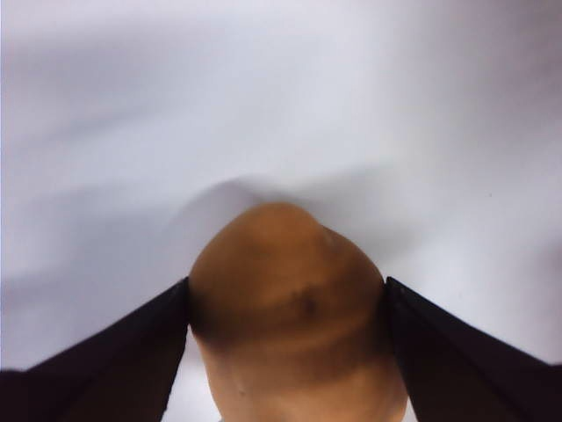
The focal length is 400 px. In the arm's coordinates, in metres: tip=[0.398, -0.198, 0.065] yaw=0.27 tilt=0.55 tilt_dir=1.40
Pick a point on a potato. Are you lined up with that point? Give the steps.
Potato: pixel (294, 309)
Where the gripper would land: (287, 292)
Gap right in the image ~ -0.003 m
Gap up in the image ~ -0.003 m
Image right, in the arm's axes = (cos(yaw), sin(yaw)) = (cos(0.27), sin(0.27)) = (0.964, 0.267)
Image up, in the arm's axes = (-sin(yaw), cos(yaw)) = (-0.267, 0.964)
Move = gap right * image right + gap up * image up = -0.003 * (0.964, 0.267) + (-0.003) * (-0.267, 0.964) = (-0.002, -0.004) m
Target = tip + move = (0.398, -0.198) + (-0.002, -0.004) = (0.396, -0.202) m
Length of the move = sqrt((-0.002)**2 + (-0.004)**2) = 0.004 m
Lined up (within 0.02 m)? 0.004 < 0.02, so yes
